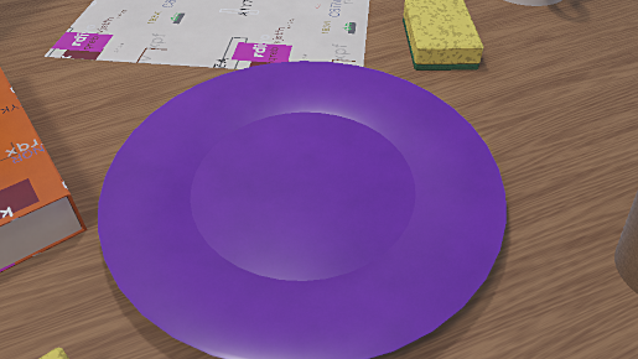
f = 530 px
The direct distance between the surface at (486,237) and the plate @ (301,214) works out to 116 millimeters.
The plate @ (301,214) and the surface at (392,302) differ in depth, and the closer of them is the surface at (392,302).
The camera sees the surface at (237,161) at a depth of 387 millimeters.
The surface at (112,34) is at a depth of 514 millimeters.
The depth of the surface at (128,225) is 336 millimeters.
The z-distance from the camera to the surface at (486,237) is 328 millimeters.
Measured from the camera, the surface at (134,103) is 440 millimeters away.
